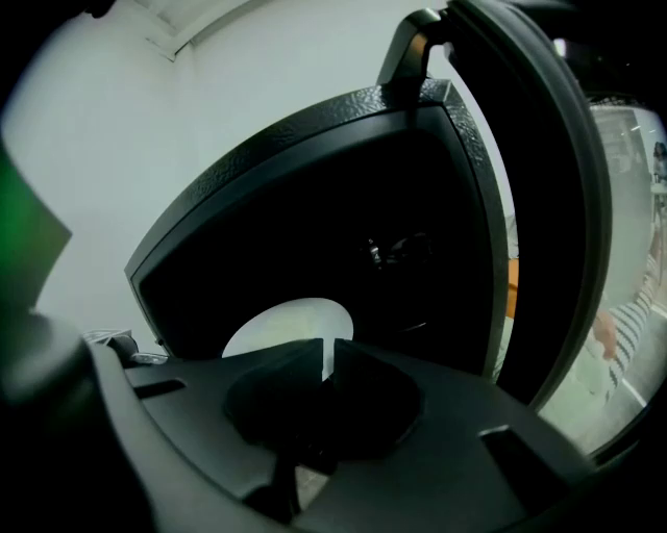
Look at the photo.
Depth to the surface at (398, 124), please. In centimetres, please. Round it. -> Relative to the camera, the surface at (398, 124) sits at a depth of 6 cm.
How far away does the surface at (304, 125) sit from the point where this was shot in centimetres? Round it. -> By my estimate, the surface at (304, 125) is 7 cm from the camera.
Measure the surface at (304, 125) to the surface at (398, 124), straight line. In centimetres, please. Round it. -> From the surface at (304, 125) to the surface at (398, 124) it is 5 cm.
